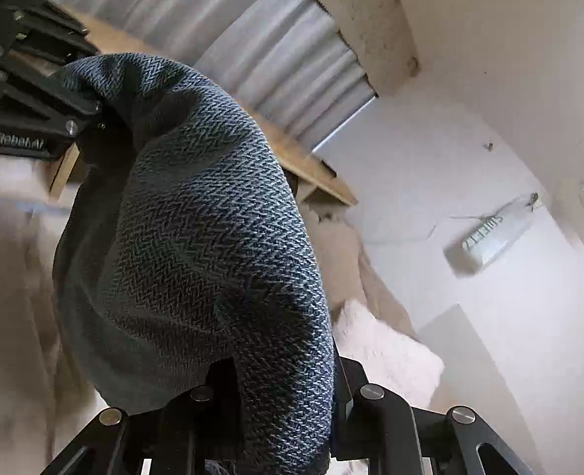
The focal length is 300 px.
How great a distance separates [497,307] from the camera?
0.854 metres

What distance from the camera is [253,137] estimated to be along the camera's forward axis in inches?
3.32

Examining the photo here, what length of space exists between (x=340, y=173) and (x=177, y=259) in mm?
1181

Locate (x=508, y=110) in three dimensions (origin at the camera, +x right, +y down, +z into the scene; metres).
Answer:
(0.717, -0.434, 0.754)

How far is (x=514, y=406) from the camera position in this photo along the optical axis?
750 mm

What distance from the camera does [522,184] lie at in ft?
2.772

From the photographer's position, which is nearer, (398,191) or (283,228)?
(283,228)

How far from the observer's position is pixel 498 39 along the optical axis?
0.531 m

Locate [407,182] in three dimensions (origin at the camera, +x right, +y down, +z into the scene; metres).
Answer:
(0.432, -0.210, 1.068)

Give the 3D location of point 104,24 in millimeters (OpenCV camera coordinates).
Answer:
(-405, -477, 449)

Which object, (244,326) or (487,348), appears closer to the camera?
(244,326)

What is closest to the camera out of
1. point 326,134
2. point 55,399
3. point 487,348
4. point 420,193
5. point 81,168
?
point 55,399

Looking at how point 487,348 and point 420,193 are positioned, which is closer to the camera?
point 487,348

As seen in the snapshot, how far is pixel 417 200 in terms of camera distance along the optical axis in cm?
104.3

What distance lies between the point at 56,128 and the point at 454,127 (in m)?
1.206

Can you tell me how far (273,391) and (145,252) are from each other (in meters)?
0.054

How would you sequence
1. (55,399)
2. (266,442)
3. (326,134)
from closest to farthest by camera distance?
(266,442) → (55,399) → (326,134)

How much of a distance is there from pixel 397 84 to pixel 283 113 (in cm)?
52.9

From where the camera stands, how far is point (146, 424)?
64 millimetres

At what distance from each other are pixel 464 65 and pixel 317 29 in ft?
1.663

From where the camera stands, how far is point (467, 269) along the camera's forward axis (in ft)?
3.041

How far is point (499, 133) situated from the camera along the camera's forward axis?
2.932 feet

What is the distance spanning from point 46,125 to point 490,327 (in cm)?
115.8
